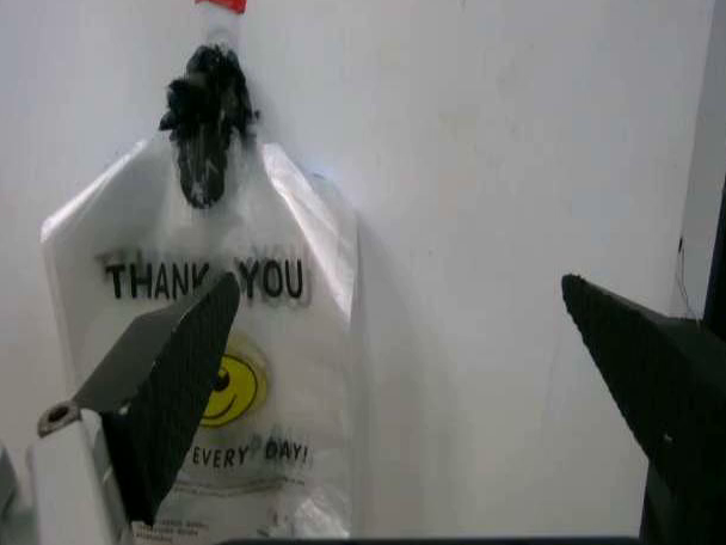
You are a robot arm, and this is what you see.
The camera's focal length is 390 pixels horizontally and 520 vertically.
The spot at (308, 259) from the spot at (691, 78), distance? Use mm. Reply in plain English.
A string stretched from the spot at (308, 259) to the spot at (691, 78) would measure 391 millimetres.
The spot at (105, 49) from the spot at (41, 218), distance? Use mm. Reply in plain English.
A string stretched from the spot at (105, 49) to the spot at (41, 218) would measure 168 millimetres.
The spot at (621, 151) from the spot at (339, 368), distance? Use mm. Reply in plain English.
A string stretched from the spot at (621, 151) to the spot at (339, 368) would measure 322 millimetres.
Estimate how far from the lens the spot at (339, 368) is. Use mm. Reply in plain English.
As far as I can tell, the spot at (339, 368) is 360 millimetres from the camera.
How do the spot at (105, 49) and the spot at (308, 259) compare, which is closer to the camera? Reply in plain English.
Of the spot at (105, 49) and the spot at (308, 259), nearest the camera position is the spot at (308, 259).
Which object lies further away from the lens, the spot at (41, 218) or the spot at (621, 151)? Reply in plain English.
From the camera's viewpoint, the farther of the spot at (41, 218) and the spot at (621, 151) is the spot at (41, 218).
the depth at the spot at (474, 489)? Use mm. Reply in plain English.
The range from the camera to the spot at (474, 489) is 426 millimetres.
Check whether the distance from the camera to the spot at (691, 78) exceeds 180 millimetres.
yep
